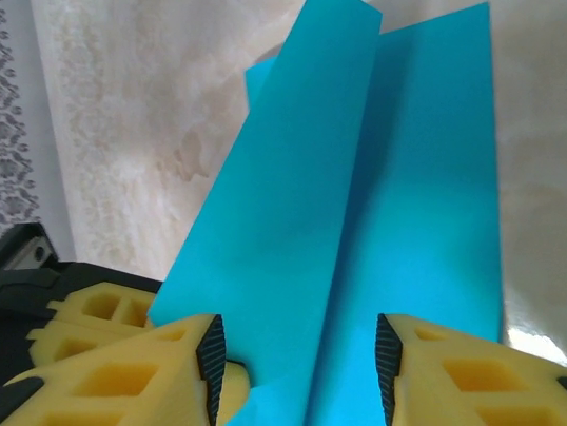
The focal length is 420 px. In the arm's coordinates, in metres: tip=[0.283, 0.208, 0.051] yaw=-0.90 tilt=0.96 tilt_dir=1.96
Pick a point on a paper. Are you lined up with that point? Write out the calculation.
Paper: pixel (254, 263)
Going straight down, the gripper lands at: (415, 283)
Offset right in the image: about -0.024 m
Offset up in the image: about 0.008 m
Image right, in the arm's axes = (cos(yaw), sin(yaw)) = (cos(-0.90), sin(-0.90)) = (0.622, -0.783)
Image up, in the arm's axes = (-sin(yaw), cos(yaw)) = (0.783, 0.622)
Move = offset right * image right + offset up * image up = -0.024 * (0.622, -0.783) + 0.008 * (0.783, 0.622) = (-0.009, 0.024) m
Target = tip + move = (0.283, 0.208) + (-0.009, 0.024) = (0.274, 0.232) m
Distance to move = sqrt((-0.009)^2 + 0.024^2) = 0.026 m
Lined up (within 0.02 m)? 0.026 >= 0.02, so no
